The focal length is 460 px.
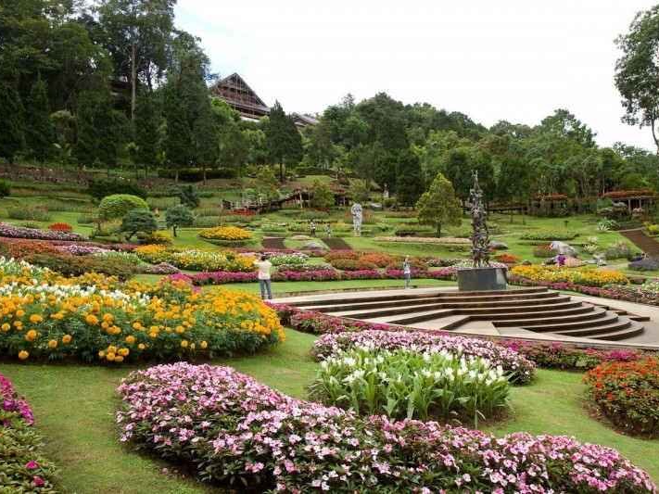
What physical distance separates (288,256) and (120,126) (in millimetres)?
39482

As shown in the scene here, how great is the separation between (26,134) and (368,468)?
49.7 metres

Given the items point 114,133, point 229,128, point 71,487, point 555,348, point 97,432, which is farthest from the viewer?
point 229,128

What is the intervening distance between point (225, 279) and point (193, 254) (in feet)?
19.0

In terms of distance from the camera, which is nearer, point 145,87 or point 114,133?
point 114,133

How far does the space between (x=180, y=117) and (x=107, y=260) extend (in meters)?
42.1

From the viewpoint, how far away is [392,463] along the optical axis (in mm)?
3794

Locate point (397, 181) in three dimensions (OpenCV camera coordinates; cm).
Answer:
(818, -794, 5573)

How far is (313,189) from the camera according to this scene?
167ft

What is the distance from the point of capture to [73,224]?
103ft

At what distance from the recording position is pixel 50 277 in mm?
9768

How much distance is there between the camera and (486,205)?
53575mm

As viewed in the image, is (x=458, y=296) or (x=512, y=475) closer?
(x=512, y=475)

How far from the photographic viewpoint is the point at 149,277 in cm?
1629

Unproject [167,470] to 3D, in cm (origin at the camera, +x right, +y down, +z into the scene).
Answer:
(-135, 186, 392)

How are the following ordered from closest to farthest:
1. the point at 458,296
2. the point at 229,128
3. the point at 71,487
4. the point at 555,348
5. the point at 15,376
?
the point at 71,487 < the point at 15,376 < the point at 555,348 < the point at 458,296 < the point at 229,128

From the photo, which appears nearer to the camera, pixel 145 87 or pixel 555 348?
pixel 555 348

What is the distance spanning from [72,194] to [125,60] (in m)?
38.9

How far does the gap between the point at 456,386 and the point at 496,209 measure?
56688 millimetres

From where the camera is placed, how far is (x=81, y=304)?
6.76m

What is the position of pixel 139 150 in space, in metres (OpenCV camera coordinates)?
(-20.38, -10.36, 50.61)

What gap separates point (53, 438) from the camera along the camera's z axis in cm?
423

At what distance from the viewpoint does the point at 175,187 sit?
50200mm
